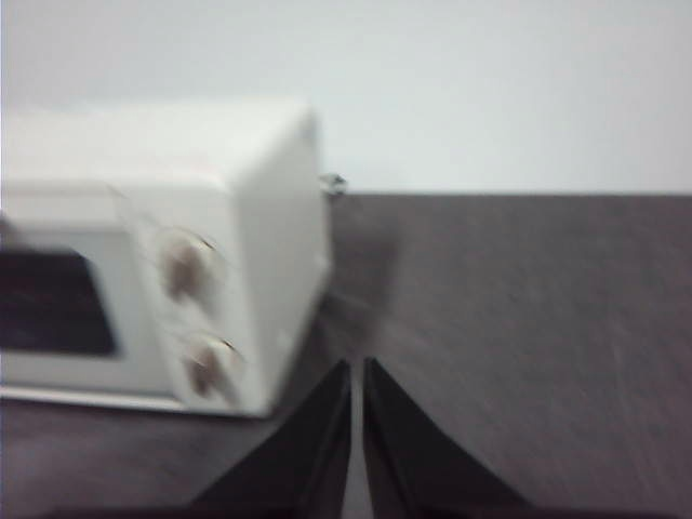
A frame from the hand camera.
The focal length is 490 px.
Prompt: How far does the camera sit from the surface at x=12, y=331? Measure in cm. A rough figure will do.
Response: Roughly 36 centimeters.

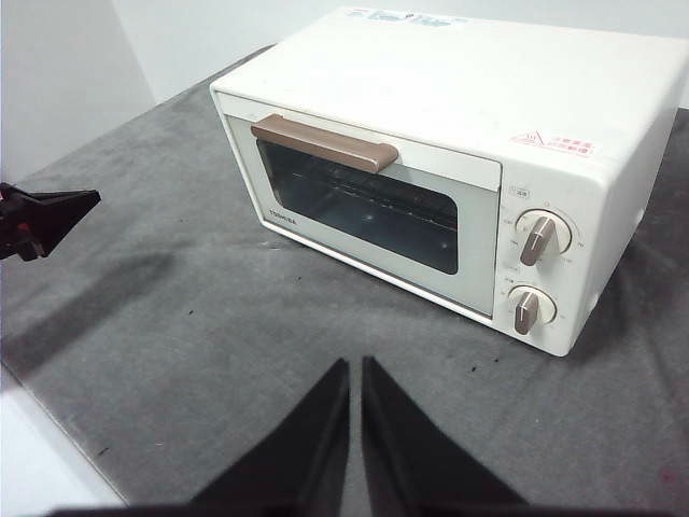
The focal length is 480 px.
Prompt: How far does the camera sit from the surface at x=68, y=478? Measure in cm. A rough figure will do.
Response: Roughly 41 centimeters.

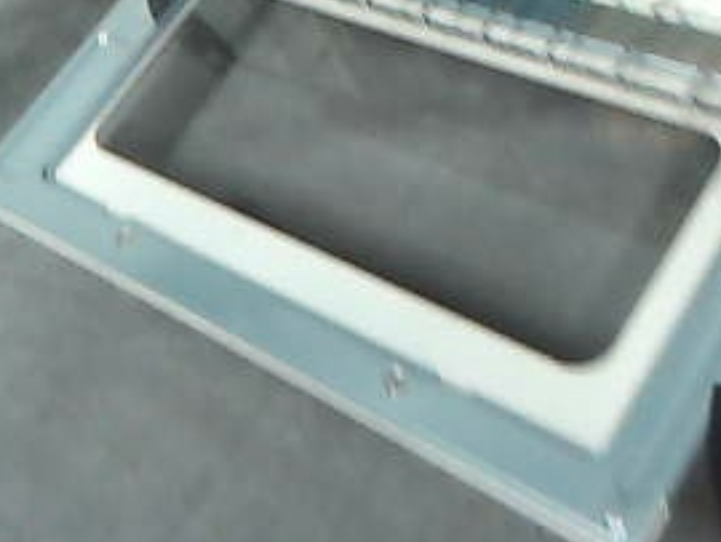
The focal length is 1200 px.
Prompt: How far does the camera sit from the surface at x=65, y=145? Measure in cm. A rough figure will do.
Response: Roughly 47 centimeters.

